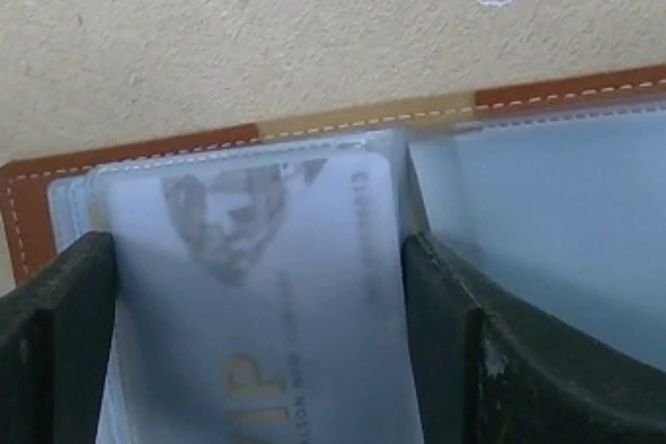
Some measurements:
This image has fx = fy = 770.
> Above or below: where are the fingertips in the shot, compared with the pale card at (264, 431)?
Above
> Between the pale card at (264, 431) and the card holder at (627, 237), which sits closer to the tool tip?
The pale card
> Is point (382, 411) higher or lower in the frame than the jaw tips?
Lower
